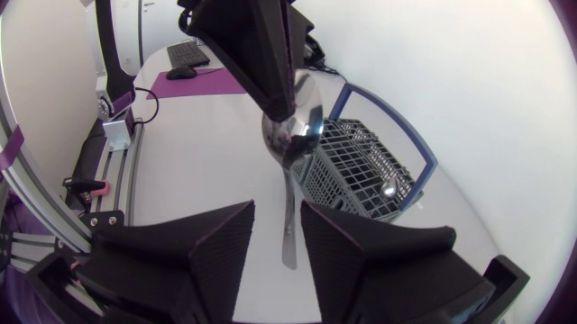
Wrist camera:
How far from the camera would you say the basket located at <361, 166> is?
30.9 cm
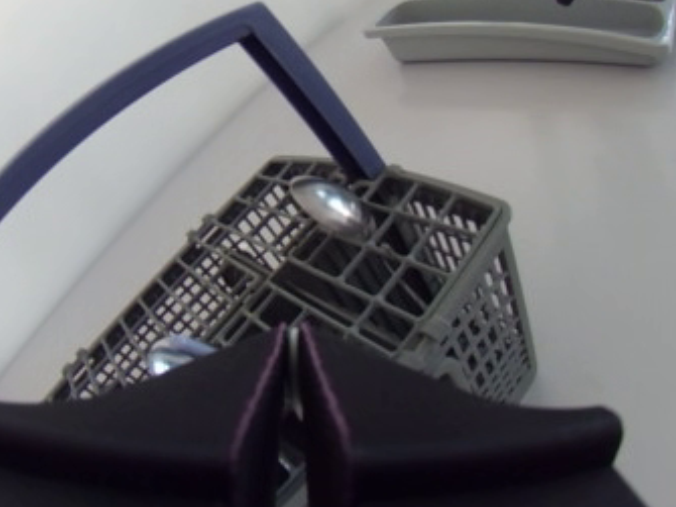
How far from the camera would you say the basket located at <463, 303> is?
14.2 cm
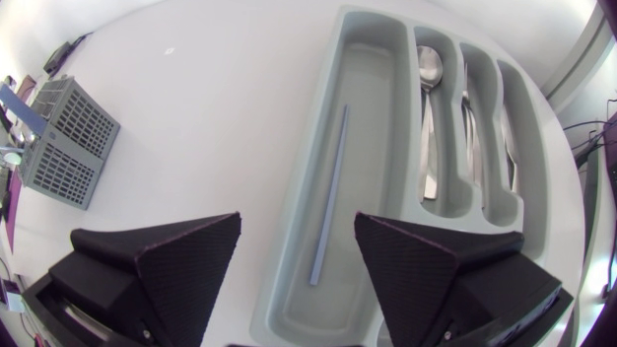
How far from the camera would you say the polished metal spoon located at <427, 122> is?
21.3 cm
